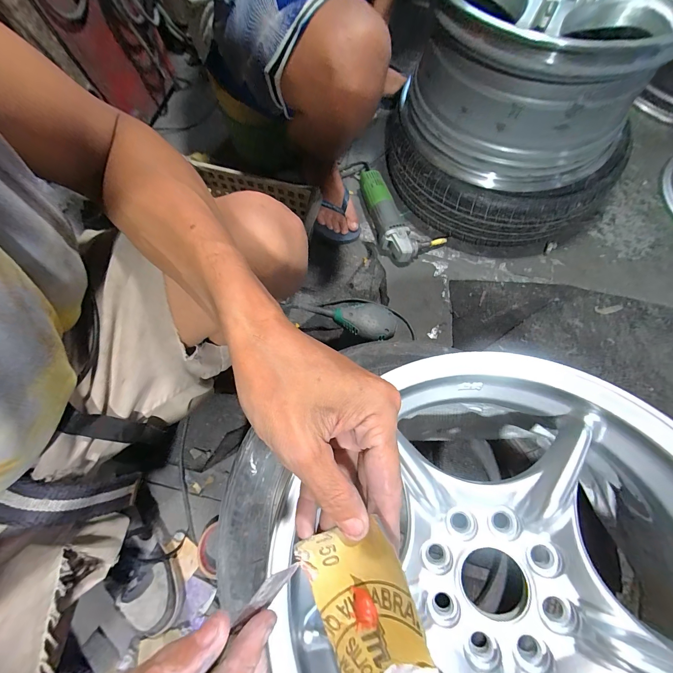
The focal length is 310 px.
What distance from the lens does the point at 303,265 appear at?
0.317 metres

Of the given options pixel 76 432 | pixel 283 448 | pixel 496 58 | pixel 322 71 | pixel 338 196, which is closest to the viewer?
pixel 283 448

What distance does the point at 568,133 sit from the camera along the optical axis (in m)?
0.536

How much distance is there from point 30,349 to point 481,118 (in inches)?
27.09

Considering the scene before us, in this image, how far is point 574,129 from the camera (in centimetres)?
52.9

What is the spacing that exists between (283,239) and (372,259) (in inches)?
19.26

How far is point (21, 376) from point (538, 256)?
90.7 cm

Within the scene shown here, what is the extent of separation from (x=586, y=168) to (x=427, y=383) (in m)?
0.613

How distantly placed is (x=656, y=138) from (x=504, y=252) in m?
0.592

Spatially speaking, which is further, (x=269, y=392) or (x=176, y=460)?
(x=176, y=460)

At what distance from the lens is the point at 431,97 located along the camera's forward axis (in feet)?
2.104

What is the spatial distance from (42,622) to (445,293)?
78.1 centimetres

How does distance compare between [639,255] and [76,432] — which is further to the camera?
[639,255]

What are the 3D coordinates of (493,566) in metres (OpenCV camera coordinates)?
(0.269, 0.393, 0.537)

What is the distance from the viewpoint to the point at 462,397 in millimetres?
355

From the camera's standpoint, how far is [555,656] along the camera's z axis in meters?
0.252

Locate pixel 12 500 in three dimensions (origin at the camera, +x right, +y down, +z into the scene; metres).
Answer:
(-0.286, 0.144, 0.277)

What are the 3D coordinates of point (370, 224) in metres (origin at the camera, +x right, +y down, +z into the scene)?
(0.087, -0.289, 0.811)

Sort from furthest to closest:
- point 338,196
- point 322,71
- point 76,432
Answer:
1. point 338,196
2. point 322,71
3. point 76,432

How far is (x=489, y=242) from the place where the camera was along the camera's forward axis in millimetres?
735

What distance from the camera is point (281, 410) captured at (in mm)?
156

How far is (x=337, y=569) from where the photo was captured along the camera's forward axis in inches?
7.06

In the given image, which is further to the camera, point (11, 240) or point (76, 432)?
point (76, 432)
